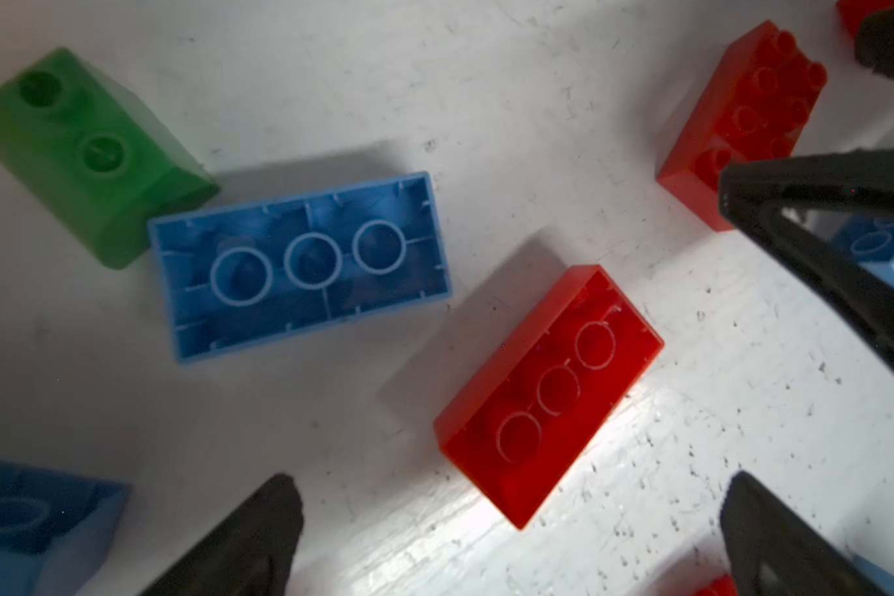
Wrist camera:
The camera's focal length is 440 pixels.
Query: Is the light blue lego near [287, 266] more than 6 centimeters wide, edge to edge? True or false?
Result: False.
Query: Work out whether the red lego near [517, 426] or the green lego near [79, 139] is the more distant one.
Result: The red lego.
